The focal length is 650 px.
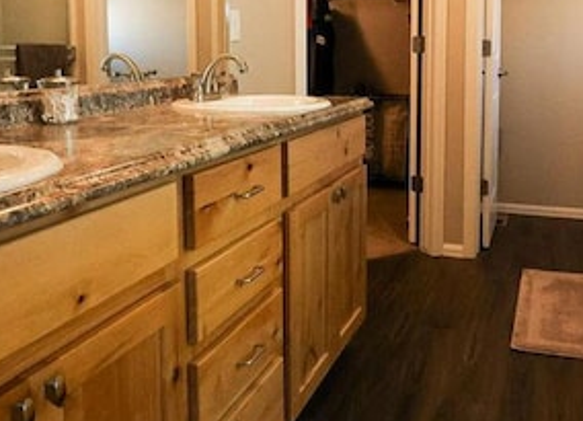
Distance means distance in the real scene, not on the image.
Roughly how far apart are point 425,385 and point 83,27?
60.0 inches

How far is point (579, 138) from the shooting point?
4017mm

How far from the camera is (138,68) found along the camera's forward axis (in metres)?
2.01

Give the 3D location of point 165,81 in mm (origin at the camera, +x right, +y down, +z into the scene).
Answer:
(-415, -429, 2114)

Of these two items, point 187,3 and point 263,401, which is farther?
point 187,3

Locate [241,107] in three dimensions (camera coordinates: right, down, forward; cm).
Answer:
(-15, -31, 195)

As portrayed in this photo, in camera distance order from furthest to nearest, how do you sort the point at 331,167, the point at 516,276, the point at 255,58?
1. the point at 516,276
2. the point at 255,58
3. the point at 331,167

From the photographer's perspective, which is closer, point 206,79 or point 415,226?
point 206,79

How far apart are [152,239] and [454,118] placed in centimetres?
245

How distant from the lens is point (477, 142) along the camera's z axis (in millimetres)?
3270

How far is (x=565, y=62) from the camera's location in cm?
393

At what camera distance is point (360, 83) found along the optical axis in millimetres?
4958

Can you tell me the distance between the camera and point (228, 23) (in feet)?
7.57

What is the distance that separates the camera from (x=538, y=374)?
88.8 inches

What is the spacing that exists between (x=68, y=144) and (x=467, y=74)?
93.7 inches

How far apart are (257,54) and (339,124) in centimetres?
72

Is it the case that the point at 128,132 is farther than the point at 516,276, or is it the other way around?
the point at 516,276

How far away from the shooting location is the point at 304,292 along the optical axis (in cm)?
182

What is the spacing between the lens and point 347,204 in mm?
2144

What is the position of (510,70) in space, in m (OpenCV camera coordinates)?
(1.38, -0.89, 4.05)

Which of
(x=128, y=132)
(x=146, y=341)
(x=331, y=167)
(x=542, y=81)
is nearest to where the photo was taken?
(x=146, y=341)

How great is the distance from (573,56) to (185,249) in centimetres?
346

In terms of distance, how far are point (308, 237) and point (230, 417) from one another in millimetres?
543
